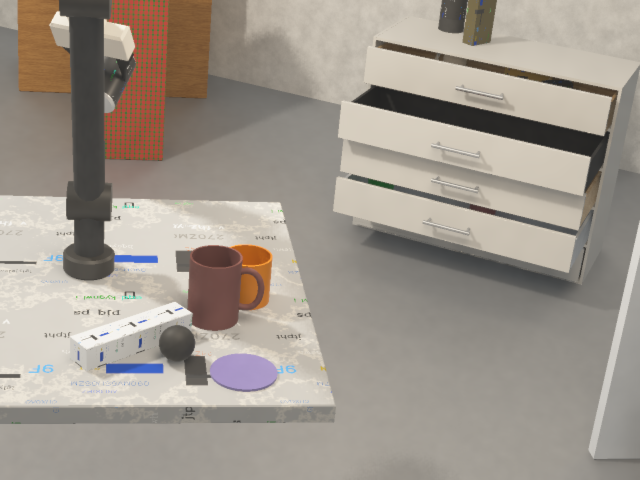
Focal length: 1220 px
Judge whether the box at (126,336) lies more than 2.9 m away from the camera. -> no
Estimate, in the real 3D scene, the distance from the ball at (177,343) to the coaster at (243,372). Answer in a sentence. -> The real-world distance between the ball at (177,343) and the coaster at (243,372) is approximately 0.10 m.
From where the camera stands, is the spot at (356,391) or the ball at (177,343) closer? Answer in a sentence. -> Of the two, the spot at (356,391) and the ball at (177,343), the one nearest the camera is the ball at (177,343).
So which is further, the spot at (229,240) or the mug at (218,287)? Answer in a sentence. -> Of the spot at (229,240) and the mug at (218,287), the more remote from the camera is the spot at (229,240).
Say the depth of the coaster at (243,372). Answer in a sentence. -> The coaster at (243,372) has a depth from the camera of 1.76 m.
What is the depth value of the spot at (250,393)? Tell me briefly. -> The spot at (250,393) sits 1.72 m from the camera.
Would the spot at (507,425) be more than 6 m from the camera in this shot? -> no
